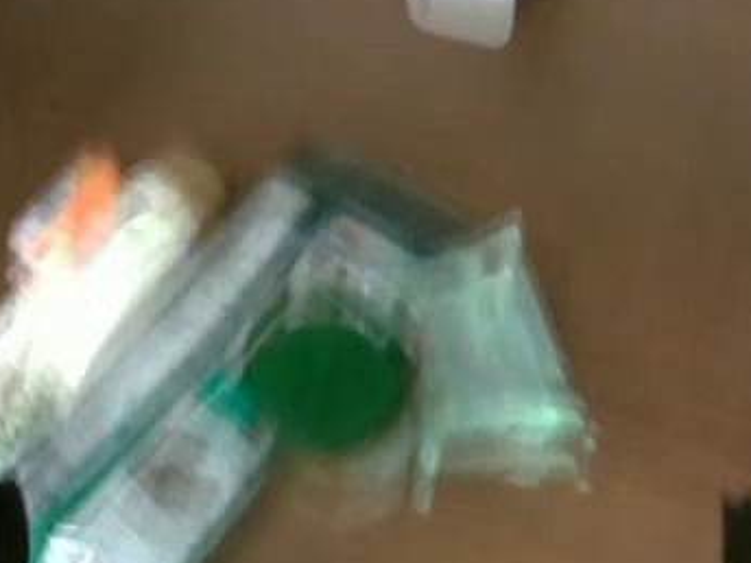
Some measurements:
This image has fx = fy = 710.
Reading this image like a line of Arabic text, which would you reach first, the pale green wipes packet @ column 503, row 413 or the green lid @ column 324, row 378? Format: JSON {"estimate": "the pale green wipes packet"}
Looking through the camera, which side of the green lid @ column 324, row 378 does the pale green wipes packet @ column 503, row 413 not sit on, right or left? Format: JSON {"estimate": "left"}
